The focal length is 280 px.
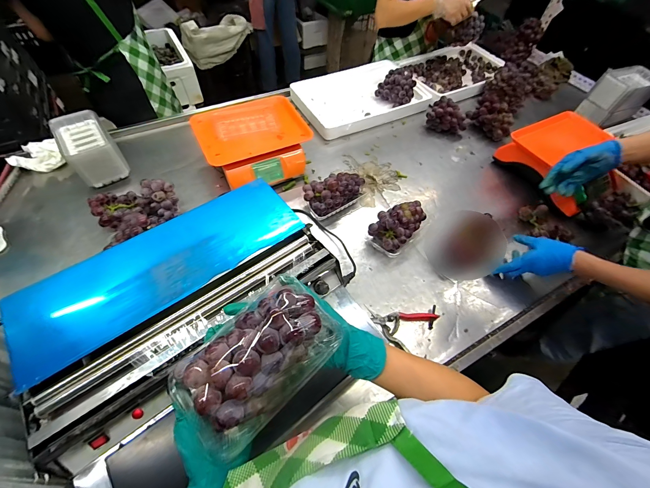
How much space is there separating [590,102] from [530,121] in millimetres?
207

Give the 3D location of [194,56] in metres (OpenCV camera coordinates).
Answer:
(-1.019, -1.468, 2.221)

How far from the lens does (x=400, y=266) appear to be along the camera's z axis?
745 mm

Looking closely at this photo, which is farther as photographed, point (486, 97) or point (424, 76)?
point (424, 76)

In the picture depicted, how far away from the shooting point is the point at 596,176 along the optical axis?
0.736 metres

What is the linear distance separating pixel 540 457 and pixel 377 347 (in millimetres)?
185

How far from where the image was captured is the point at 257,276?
518mm

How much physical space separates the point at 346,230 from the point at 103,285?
563 mm

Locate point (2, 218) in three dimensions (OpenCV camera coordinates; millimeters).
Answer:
(-893, -70, 787)

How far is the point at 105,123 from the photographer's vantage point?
54.79 inches

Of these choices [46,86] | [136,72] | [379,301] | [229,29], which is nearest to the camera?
[379,301]

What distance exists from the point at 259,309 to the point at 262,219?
0.306 meters

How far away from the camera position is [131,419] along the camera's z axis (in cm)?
42.1

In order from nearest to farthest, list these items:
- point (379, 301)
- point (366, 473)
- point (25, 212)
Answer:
point (366, 473)
point (379, 301)
point (25, 212)

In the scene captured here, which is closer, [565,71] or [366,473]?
[366,473]

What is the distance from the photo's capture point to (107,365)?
421 millimetres

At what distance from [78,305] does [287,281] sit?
0.380 metres

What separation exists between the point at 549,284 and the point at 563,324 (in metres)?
0.452

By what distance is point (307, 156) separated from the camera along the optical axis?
3.128 feet

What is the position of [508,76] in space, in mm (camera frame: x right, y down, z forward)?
(797, -724, 1231)

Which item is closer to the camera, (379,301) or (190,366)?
(190,366)

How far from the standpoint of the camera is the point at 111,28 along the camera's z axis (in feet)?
3.135

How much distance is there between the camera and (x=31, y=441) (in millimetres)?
360
